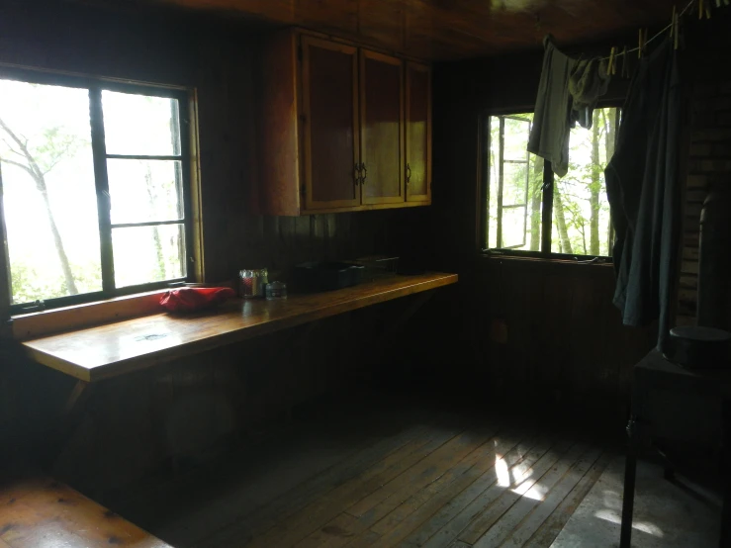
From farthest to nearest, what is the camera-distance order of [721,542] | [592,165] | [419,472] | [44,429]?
[592,165], [419,472], [44,429], [721,542]

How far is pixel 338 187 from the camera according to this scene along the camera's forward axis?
334 centimetres

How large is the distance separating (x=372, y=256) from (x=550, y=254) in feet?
3.69

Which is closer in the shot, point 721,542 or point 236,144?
point 721,542

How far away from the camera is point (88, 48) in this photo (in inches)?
100.0

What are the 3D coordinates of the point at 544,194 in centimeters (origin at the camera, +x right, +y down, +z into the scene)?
(110, -49, 372)

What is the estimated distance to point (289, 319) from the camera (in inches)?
108

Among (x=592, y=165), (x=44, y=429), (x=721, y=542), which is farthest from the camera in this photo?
(x=592, y=165)

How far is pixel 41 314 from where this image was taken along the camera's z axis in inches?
97.6

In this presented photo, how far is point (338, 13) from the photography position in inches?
110

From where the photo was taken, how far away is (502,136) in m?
3.96

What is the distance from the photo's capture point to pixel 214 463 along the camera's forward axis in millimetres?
3098

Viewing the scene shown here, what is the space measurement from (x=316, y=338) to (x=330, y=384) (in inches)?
14.1

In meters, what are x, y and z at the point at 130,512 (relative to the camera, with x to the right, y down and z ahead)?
(-1.02, 1.04, 2.64)

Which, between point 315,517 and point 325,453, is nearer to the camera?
point 315,517

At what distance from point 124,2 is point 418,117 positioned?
193cm

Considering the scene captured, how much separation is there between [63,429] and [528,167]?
9.73ft

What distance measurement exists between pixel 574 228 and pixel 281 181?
71.4 inches

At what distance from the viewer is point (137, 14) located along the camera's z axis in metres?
2.65

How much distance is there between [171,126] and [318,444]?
1.82 metres

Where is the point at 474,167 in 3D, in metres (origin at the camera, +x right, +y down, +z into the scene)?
(0.72, -0.70, 4.00)

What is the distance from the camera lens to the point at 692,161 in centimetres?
301
